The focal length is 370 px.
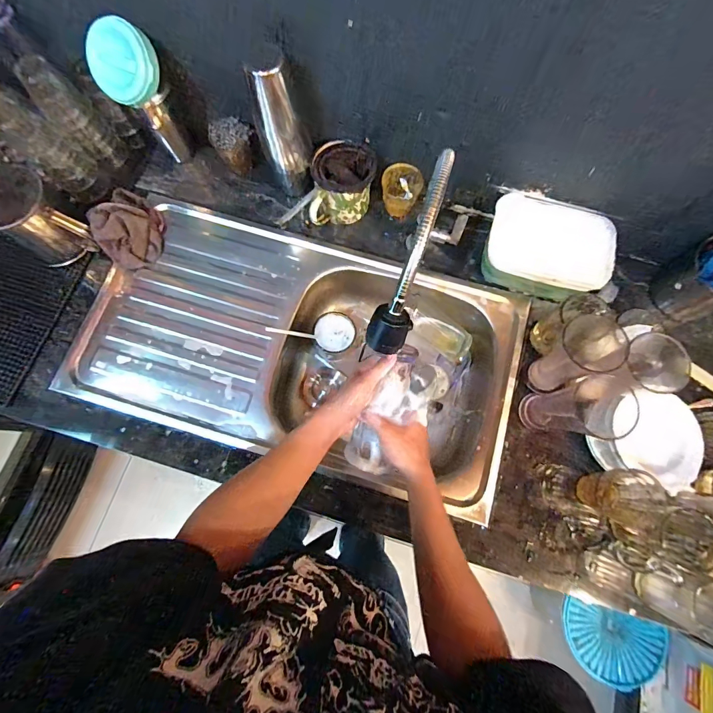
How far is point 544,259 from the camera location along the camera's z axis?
613mm

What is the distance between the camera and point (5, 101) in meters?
0.54

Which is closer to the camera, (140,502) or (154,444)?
(154,444)

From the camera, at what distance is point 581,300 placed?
0.61m

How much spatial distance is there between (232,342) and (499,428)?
48.5 centimetres

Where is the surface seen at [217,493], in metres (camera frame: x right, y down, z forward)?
(-0.158, 0.157, 0.425)

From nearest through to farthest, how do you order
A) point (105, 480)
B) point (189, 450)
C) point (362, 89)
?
1. point (362, 89)
2. point (189, 450)
3. point (105, 480)

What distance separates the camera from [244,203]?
28.98 inches

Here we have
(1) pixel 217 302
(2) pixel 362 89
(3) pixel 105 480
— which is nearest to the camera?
(2) pixel 362 89

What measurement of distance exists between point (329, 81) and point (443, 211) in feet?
0.85

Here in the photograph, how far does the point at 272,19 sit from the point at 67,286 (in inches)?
22.38

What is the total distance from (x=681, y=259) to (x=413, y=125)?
51.0 cm

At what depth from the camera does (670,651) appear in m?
1.08

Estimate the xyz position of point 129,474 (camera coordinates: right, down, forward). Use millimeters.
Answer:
(-852, 442, 1396)

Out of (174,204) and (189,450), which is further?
(174,204)

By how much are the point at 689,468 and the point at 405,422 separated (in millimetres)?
451

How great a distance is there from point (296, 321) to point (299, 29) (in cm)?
44.9

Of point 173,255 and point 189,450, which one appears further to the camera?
point 173,255

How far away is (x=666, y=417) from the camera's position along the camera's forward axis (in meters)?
0.59

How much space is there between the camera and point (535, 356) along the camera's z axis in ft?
2.12

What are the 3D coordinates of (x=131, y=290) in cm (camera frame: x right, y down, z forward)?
(-40.7, -12.0, 67.5)

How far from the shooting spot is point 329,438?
1.583 feet

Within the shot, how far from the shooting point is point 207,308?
0.68 metres
